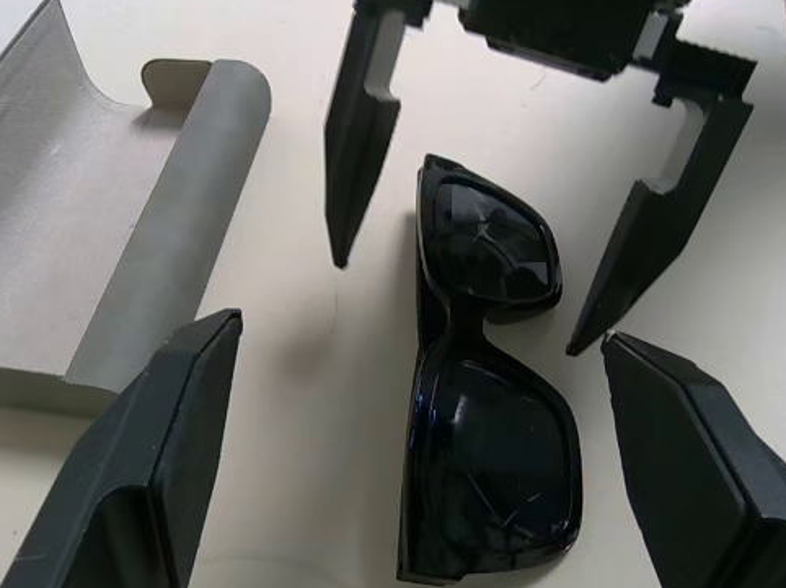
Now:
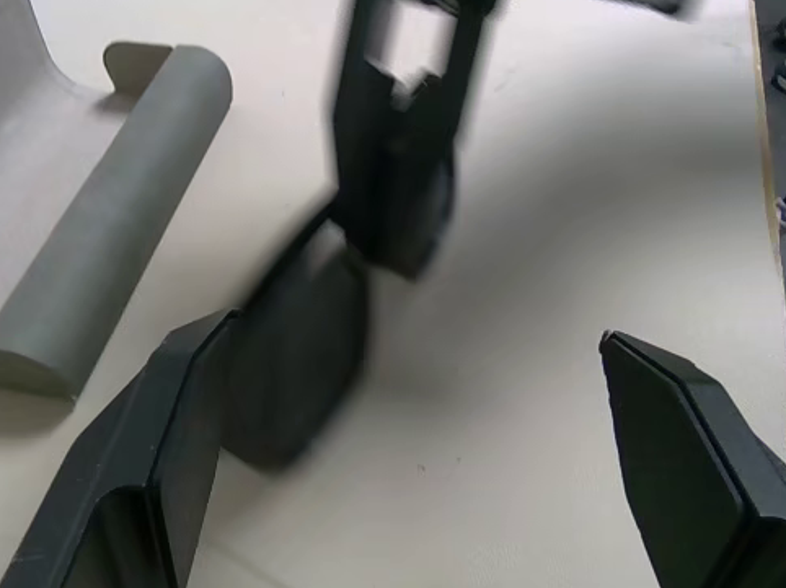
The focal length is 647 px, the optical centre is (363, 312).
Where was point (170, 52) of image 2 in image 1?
[210, 68]
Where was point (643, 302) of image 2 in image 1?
[698, 302]
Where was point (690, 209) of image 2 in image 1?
[737, 204]
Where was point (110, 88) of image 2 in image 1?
[148, 104]
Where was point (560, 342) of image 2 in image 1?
hidden
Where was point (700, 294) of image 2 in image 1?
[754, 292]
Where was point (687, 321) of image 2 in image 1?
[743, 321]
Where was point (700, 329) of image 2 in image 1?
[756, 328]
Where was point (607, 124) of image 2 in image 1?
[647, 119]
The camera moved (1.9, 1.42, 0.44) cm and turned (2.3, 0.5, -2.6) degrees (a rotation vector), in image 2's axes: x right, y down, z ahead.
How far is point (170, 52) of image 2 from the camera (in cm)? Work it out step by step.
Match in image 1: (210, 68)
Lens distortion: small
Corrected for the turn = (210, 68) rotated by (-2.3, -0.5, 2.6) degrees = (217, 90)
Parallax in x = 217 - 170 = 47 px
Pixels from centre = 217 - 363 = -146 px
Depth = (focal length * move right - pixels from centre * move ahead) / parallax = (647 * 1.9 - (-146) * 0.44) / 47 = (1229.3 - (-64.24)) / 47 = 1293.54 / 47 = 27.5 cm
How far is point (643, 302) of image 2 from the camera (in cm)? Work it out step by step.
Match in image 1: (698, 302)
Lens distortion: small
Corrected for the turn = (698, 302) rotated by (-2.3, -0.5, 2.6) degrees = (691, 343)
Parallax in x = 691 - 643 = 48 px
Pixels from centre = 691 - 363 = 328 px
Depth = (focal length * move right - pixels from centre * move ahead) / parallax = (647 * 1.9 - 328 * 0.44) / 48 = (1229.3 - 144.32) / 48 = 1084.98 / 48 = 22.6 cm
